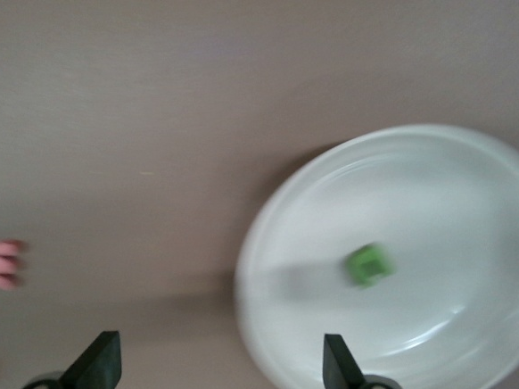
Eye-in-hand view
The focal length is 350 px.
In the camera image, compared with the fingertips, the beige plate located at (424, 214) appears higher.
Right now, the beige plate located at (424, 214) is 15.1 centimeters from the gripper tips.
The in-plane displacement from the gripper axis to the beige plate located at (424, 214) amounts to 12.6 centimeters right and 5.3 centimeters up.
